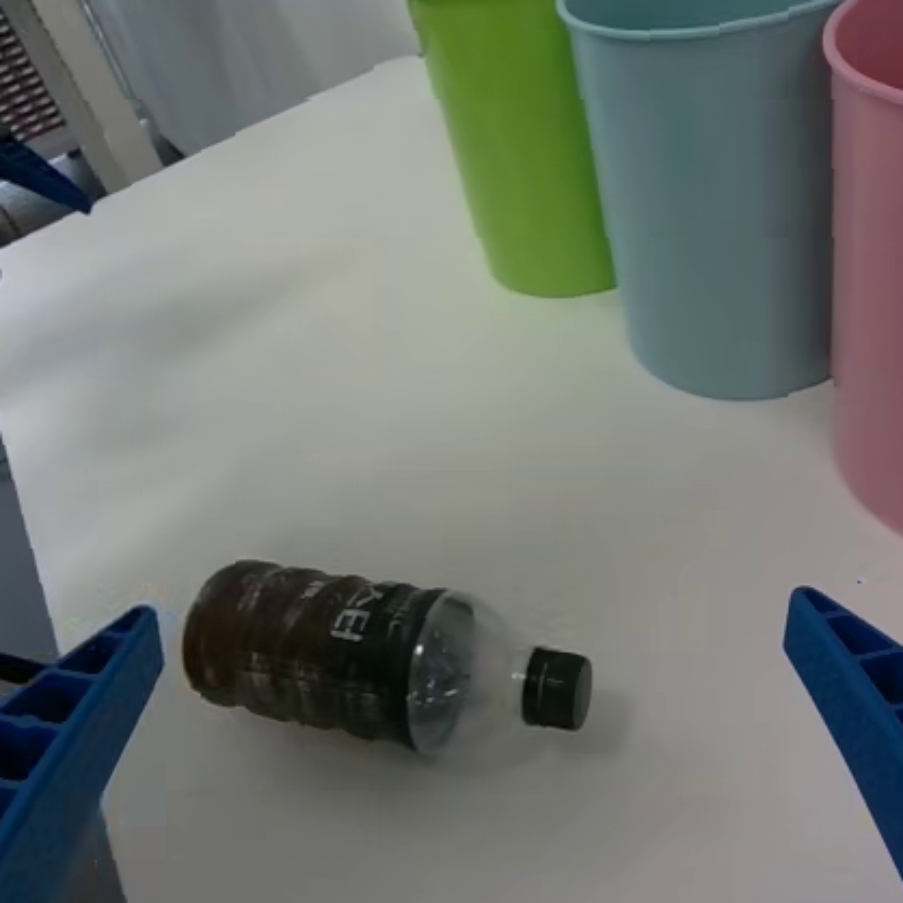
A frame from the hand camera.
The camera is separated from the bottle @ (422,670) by 34.8 centimetres.
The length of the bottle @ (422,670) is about 18.4 centimetres.
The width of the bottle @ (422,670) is 6.6 centimetres.
